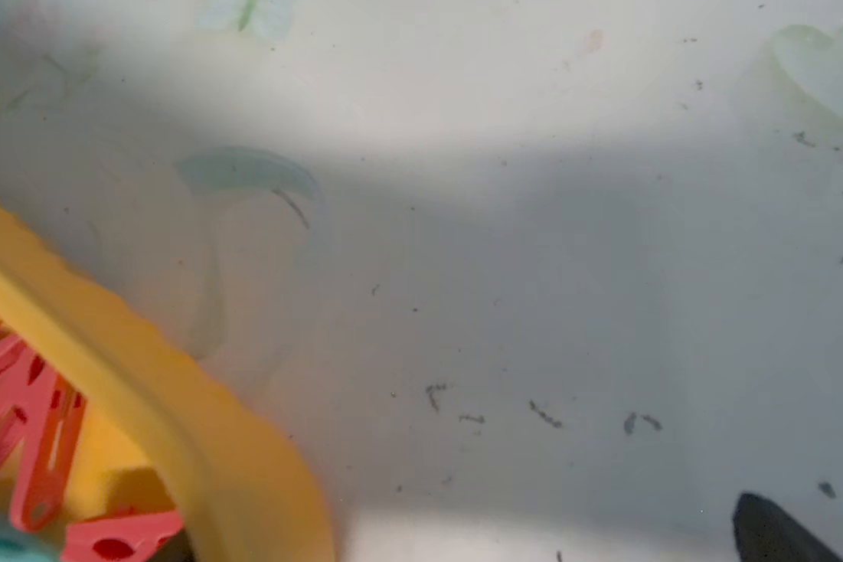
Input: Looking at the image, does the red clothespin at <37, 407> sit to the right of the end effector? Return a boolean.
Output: false
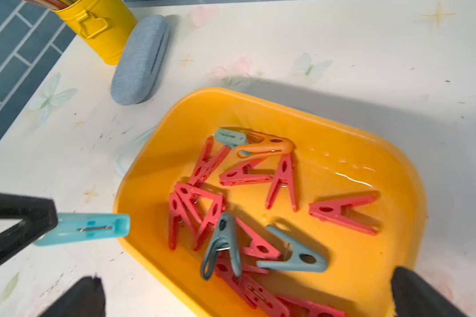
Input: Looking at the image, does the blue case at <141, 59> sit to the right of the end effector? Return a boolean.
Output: false
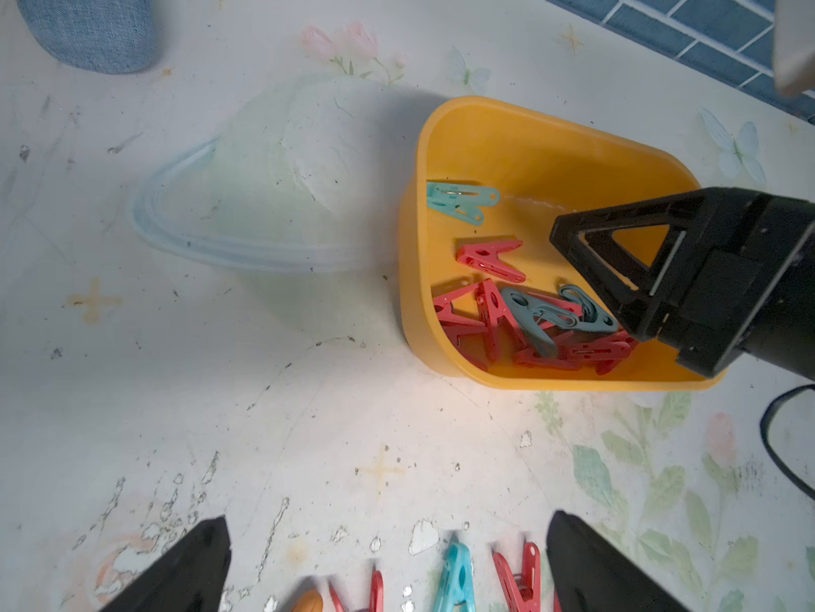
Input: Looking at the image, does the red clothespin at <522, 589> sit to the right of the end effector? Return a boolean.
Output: true
